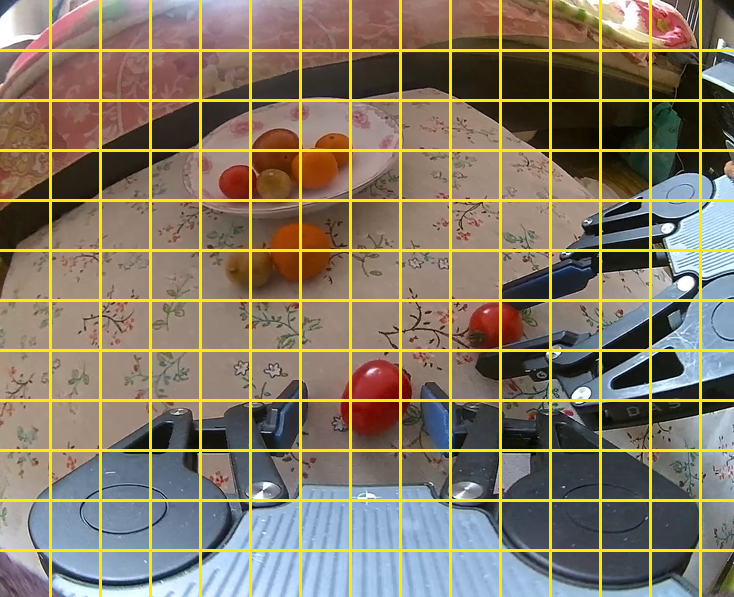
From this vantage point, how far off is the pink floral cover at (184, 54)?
24.0 cm.
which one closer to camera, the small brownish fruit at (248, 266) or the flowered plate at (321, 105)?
The small brownish fruit.
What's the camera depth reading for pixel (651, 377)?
8.3 cm.
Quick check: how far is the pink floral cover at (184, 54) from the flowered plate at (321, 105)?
16.2 cm.
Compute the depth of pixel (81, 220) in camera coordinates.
25.5 cm.
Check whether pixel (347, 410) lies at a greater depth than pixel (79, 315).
No.
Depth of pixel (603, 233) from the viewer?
15.1 cm.
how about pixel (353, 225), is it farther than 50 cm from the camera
No.
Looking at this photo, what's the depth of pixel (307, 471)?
14.7 cm.
